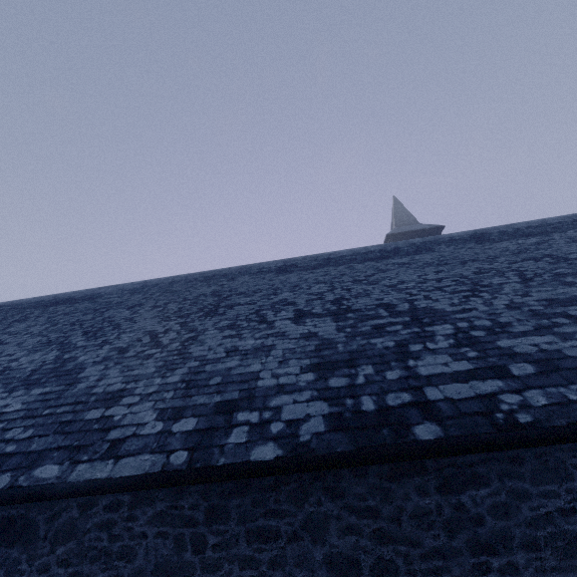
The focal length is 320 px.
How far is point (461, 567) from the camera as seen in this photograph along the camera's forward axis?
3411 mm

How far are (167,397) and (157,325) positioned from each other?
3389mm

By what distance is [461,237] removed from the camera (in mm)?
11528

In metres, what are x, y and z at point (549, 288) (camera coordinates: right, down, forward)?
(5.78, 0.01, 6.93)

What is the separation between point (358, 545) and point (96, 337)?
300 inches

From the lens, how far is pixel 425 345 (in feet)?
18.3

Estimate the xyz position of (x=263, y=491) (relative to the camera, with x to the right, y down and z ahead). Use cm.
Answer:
(-30, 252, 394)

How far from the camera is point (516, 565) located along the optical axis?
3.35 m

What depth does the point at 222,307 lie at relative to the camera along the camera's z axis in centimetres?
899

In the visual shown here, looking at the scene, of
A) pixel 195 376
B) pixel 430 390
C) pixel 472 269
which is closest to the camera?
pixel 430 390

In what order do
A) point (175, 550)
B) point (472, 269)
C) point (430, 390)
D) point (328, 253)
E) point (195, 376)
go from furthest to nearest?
point (328, 253), point (472, 269), point (195, 376), point (430, 390), point (175, 550)

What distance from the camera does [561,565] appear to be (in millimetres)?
3302

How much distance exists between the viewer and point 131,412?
5.28m

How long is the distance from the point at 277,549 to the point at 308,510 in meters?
0.54

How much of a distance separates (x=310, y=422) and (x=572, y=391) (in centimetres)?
345

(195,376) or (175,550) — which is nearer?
(175,550)

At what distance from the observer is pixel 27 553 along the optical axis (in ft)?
13.3

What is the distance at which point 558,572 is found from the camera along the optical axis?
328cm

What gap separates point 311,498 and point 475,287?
623 centimetres

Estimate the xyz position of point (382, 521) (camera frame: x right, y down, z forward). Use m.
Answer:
(1.09, 2.71, 3.66)

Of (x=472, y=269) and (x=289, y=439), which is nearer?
(x=289, y=439)

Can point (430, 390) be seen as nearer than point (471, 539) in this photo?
No

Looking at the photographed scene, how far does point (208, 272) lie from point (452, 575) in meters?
11.0
